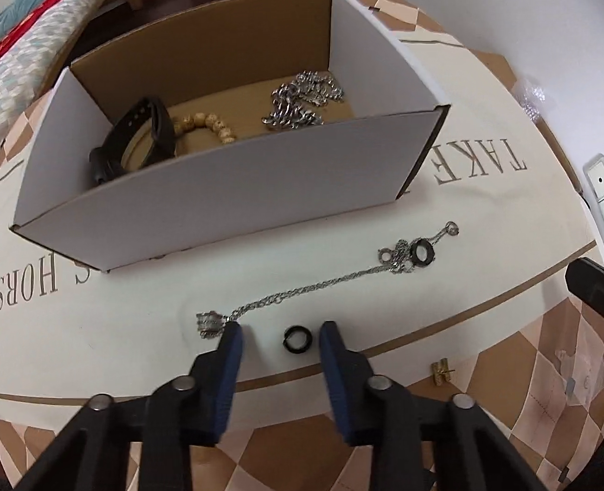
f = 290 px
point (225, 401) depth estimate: 8 centimetres
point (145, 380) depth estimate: 12 centimetres
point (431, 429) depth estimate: 6 centimetres
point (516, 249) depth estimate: 14 centimetres
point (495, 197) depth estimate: 15 centimetres
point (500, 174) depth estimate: 16 centimetres
